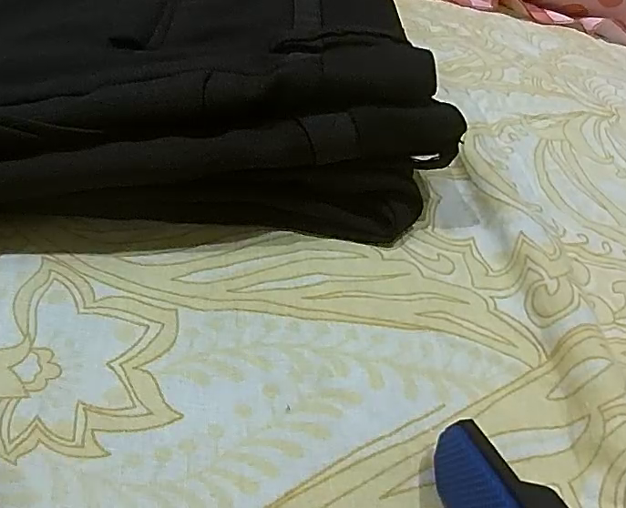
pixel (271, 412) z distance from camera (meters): 0.12
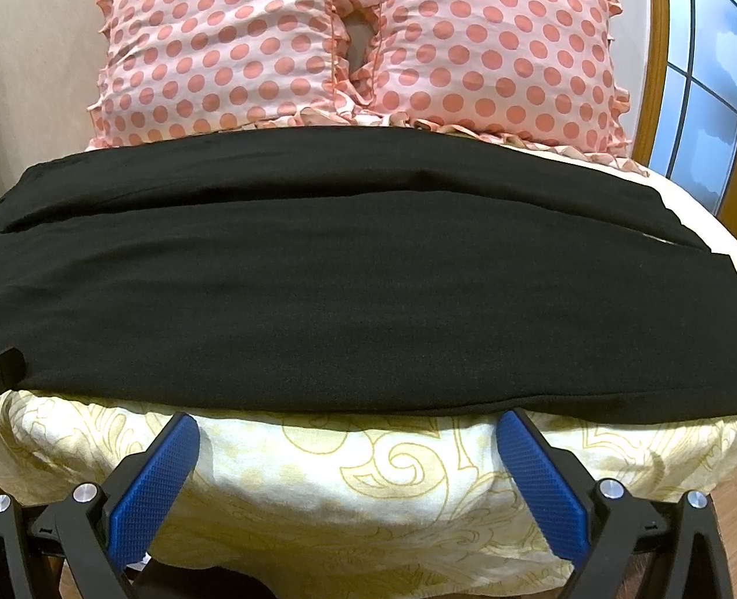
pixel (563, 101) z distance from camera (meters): 0.38
